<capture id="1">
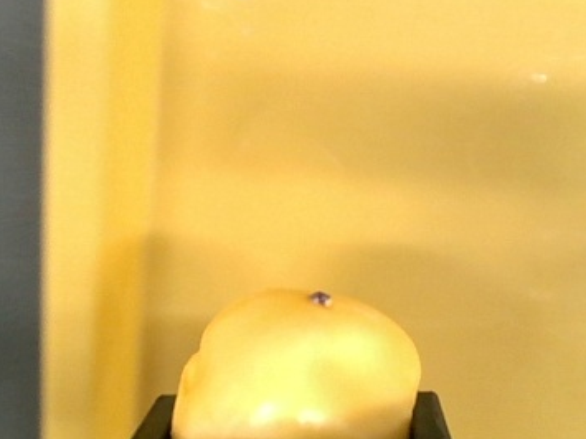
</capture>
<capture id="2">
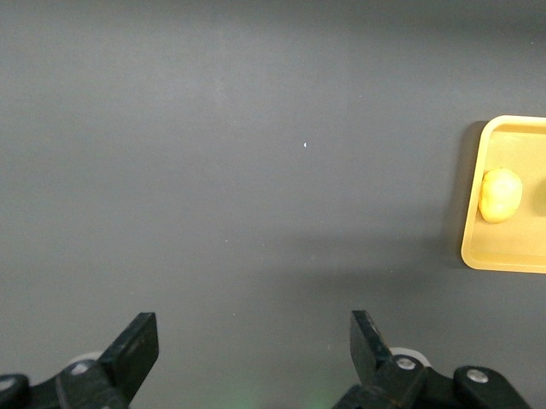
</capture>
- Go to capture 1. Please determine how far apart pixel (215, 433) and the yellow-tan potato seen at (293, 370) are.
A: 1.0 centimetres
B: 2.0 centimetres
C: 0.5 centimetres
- B
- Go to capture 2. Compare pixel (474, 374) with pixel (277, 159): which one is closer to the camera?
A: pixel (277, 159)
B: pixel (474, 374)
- B
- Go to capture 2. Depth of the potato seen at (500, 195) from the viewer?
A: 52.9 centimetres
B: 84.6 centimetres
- A
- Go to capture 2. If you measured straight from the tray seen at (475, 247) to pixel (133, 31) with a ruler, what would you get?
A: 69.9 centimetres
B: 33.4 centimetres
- A
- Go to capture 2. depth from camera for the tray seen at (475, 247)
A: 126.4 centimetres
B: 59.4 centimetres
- B
